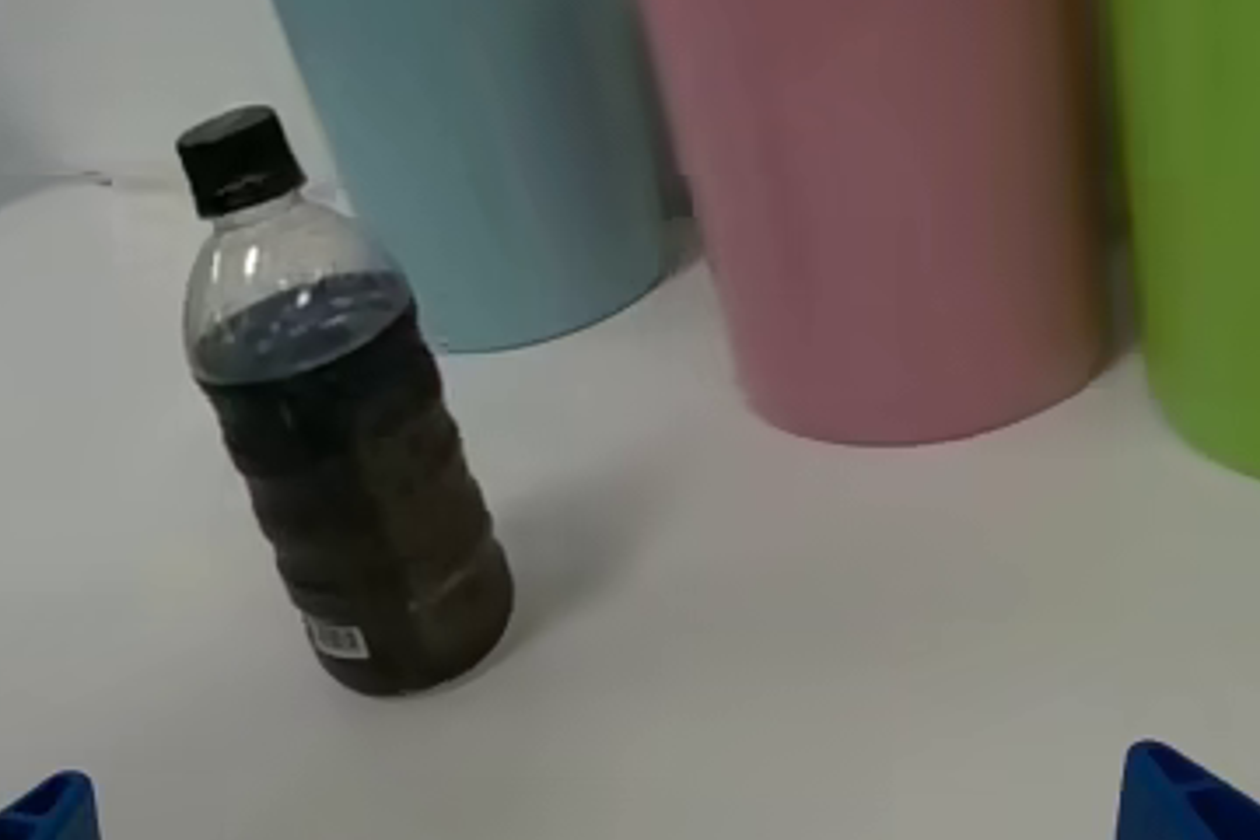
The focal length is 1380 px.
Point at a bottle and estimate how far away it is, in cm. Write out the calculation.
Pixel: (344, 421)
Endpoints: (216, 121), (441, 683)
Size in the image = √((441 − 216)² + (683 − 121)²) = 605 px
Physical size ≈ 18.3 cm
Distance = focal length × physical size ÷ size in the image = 1380 × 18.3 ÷ 605 = 41.7 cm
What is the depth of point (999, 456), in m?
0.473
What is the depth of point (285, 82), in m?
0.887
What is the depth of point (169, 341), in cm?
76.5
